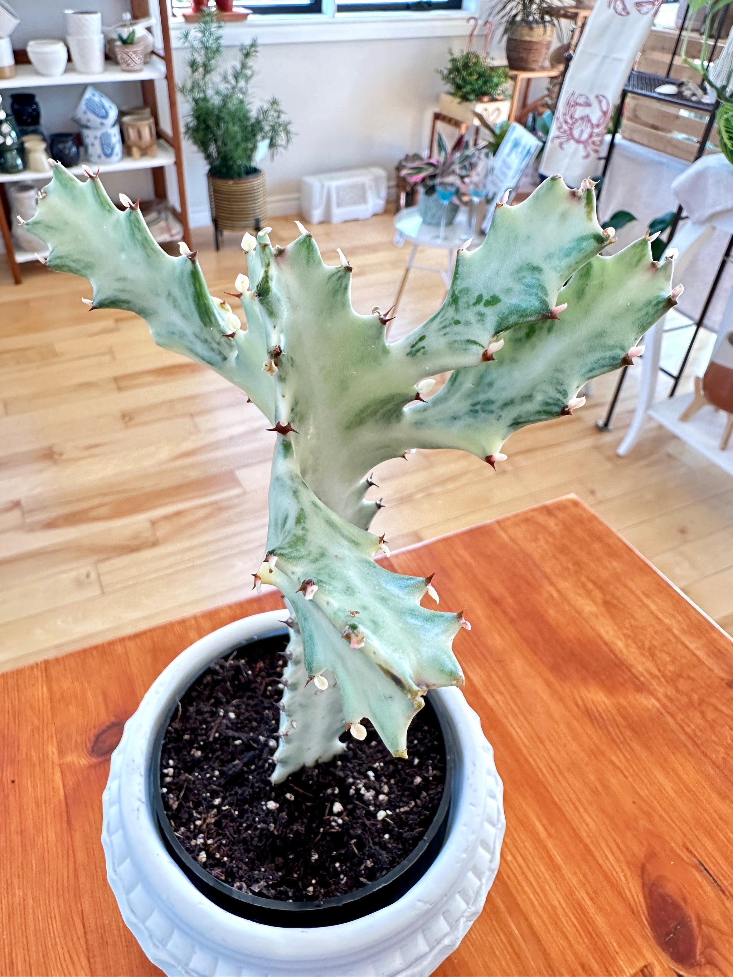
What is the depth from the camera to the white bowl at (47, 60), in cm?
234.6
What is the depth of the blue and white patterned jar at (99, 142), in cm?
256.8
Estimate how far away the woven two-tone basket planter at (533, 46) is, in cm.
317.0
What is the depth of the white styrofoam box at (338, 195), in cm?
327.9
